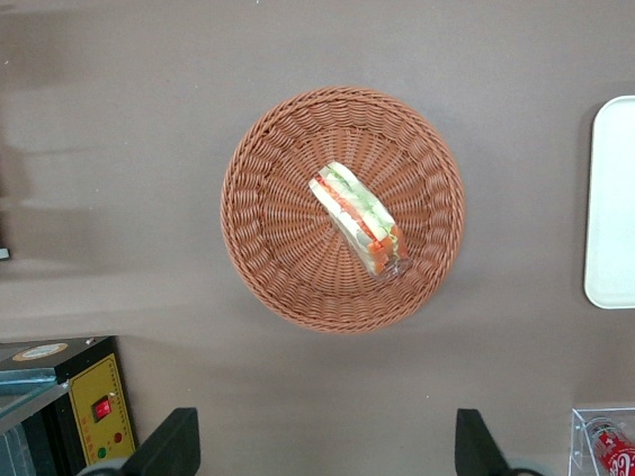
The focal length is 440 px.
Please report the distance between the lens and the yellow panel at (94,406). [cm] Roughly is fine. I'd estimate 57 centimeters.
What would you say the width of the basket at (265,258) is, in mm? 292 millimeters, roughly.
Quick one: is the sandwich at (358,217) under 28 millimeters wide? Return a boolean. false
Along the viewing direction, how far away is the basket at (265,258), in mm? 575 millimeters or so.
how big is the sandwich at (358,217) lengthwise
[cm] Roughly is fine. around 16 centimeters
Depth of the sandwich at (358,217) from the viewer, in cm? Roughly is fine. Depth: 47 centimeters.
